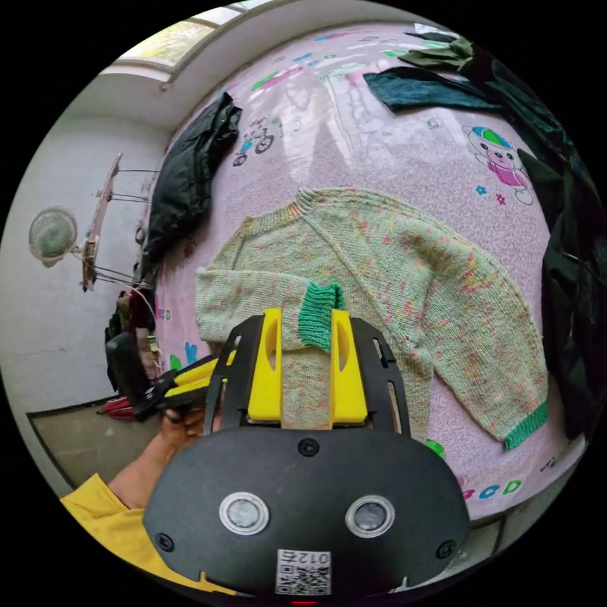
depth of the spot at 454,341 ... 14.5 centimetres
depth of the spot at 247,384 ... 6.9 centimetres
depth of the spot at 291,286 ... 22.1 centimetres
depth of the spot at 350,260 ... 19.0 centimetres
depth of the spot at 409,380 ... 15.2 centimetres
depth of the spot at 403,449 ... 4.1 centimetres
